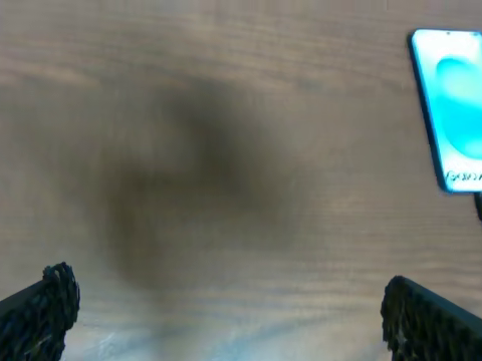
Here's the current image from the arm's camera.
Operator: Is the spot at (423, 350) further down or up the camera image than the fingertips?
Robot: Down.
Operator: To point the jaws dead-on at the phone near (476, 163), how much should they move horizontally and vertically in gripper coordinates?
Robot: 20.7 cm right, 3.4 cm down.
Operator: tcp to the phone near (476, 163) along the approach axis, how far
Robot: About 18.0 cm.
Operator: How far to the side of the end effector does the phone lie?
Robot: 20.7 cm right.
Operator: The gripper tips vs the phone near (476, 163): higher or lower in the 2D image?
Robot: Lower.
